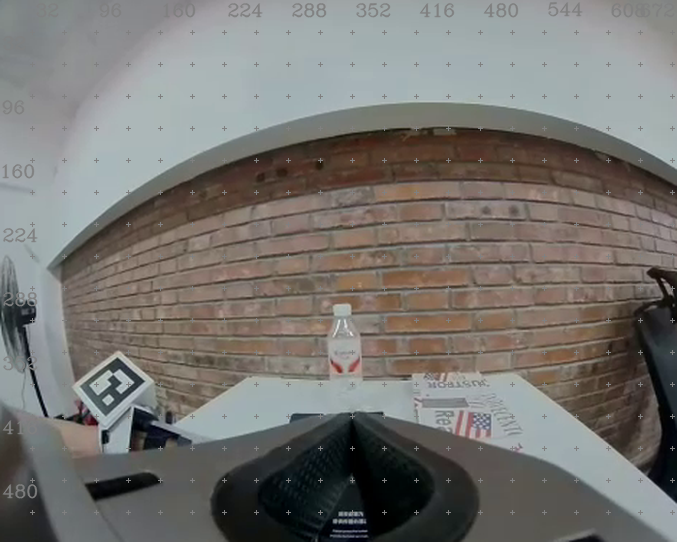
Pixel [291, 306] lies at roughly 614mm from the camera.
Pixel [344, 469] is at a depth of 81mm.
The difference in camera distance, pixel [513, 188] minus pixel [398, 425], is 418mm.
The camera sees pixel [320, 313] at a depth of 593mm.
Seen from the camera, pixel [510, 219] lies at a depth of 498mm.
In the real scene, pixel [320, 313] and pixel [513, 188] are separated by 653mm, point to point.
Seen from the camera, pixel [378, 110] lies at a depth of 474mm.
